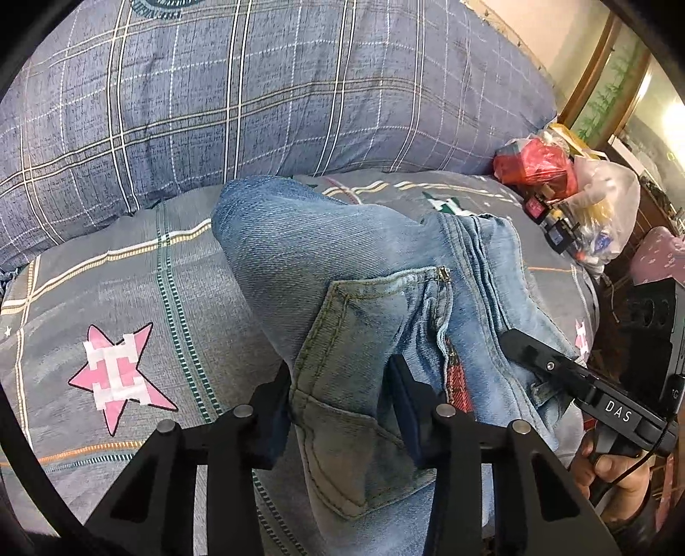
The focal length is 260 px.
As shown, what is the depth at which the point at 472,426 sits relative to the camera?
67 millimetres

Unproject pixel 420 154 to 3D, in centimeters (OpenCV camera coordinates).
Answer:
(15.3, -27.1, 44.5)

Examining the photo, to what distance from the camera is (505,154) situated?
0.52 meters

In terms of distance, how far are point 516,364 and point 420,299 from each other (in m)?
0.09

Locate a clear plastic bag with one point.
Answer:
[604,214]

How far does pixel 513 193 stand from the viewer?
532 millimetres

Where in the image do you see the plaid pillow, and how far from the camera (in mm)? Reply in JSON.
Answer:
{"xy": [257, 86], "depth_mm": 240}

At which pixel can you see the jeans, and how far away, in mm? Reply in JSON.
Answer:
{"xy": [326, 257], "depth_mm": 120}

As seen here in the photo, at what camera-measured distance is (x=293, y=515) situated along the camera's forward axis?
12.7 cm

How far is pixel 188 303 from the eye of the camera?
0.19 metres

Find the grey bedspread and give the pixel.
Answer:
(107,300)

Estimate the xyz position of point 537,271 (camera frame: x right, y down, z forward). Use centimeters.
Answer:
(32.5, -3.7, 34.8)

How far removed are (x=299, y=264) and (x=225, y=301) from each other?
0.12 m

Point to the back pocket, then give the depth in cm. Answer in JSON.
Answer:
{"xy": [360, 342], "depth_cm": 11.7}

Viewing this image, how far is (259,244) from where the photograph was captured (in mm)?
116

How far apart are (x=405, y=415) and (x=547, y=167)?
713 mm

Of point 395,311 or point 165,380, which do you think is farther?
point 165,380

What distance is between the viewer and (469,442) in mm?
61

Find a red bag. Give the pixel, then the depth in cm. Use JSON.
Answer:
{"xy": [535, 165], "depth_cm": 46.8}

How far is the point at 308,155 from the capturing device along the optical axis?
0.35 meters

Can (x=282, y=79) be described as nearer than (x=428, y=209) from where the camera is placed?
Yes

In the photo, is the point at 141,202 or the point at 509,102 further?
the point at 509,102

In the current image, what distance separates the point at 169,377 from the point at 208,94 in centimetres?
30.5
